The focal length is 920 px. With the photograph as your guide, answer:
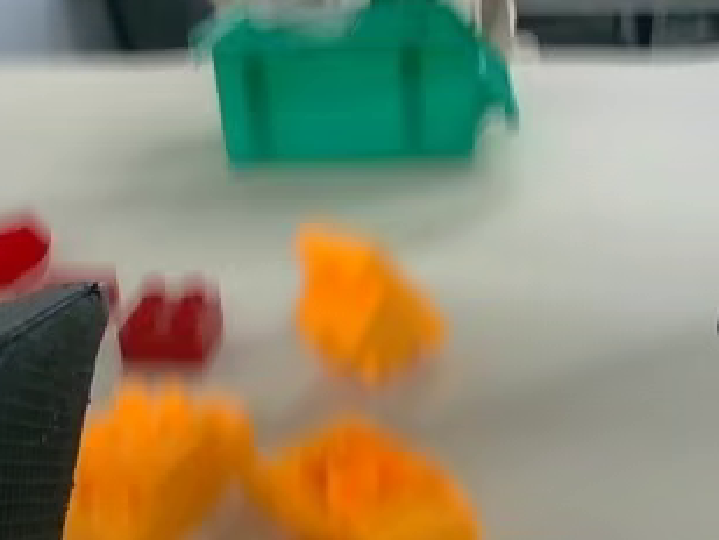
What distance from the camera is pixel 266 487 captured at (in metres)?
0.247

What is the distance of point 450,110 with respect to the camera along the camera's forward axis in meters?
0.515

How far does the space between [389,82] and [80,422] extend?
17.30 inches

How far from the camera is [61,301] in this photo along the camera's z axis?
0.089 meters

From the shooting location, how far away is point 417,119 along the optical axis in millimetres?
521

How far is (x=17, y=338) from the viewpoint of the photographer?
3.05 inches

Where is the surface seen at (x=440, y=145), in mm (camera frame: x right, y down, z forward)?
(46, -71, 524)

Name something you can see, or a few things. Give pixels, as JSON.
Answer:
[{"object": "teal bin", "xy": [352, 84]}]

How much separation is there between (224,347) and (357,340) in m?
0.064

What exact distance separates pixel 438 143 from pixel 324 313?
0.745 ft

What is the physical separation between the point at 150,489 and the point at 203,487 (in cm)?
2.2

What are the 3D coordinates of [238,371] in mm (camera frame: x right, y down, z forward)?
(-44, 36, 332)

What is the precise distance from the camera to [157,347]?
0.339m

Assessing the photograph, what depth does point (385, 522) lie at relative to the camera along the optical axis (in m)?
0.221

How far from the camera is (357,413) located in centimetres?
30.3
